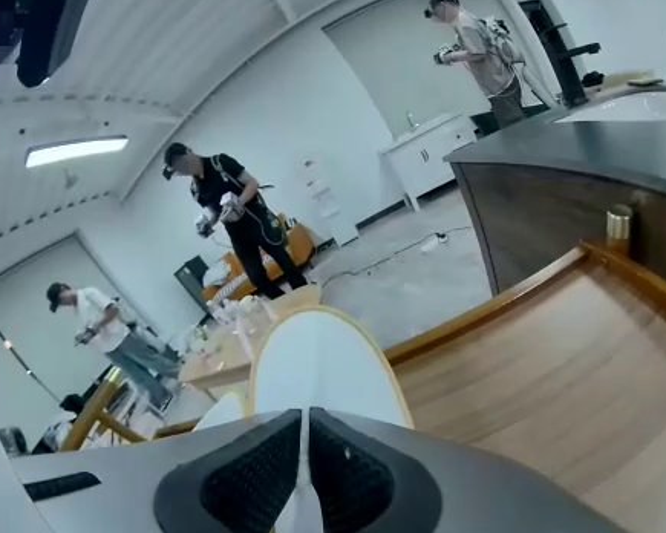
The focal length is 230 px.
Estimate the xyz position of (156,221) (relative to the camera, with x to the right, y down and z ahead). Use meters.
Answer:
(-2.805, -0.815, 3.143)

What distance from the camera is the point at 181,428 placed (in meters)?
0.254

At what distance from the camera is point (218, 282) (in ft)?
10.475

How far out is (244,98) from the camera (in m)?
2.495

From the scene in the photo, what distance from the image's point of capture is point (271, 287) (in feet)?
6.073

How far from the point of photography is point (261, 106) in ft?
8.332

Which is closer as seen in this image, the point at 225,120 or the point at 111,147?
the point at 111,147

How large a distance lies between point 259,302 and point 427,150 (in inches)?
92.65

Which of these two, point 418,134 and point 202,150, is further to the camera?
point 202,150

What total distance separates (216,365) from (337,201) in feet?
7.441

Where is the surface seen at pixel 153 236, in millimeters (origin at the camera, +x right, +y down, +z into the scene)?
(-2974, -589, 3253)

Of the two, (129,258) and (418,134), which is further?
(129,258)

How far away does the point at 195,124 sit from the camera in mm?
2611

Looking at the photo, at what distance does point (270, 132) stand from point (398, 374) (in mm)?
3157

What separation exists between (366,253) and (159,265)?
3.273 metres

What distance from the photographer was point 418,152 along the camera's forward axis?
7.588ft

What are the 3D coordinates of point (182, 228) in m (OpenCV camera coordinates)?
(-2.318, -0.647, 3.199)

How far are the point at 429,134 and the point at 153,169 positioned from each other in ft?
12.086

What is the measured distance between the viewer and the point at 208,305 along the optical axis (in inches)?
42.12

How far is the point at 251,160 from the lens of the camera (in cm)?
281.3

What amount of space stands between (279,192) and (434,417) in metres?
3.136

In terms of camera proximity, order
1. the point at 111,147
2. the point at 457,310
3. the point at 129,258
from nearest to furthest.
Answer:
the point at 457,310, the point at 111,147, the point at 129,258

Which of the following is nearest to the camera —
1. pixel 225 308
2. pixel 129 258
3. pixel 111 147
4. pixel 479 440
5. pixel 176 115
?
pixel 479 440
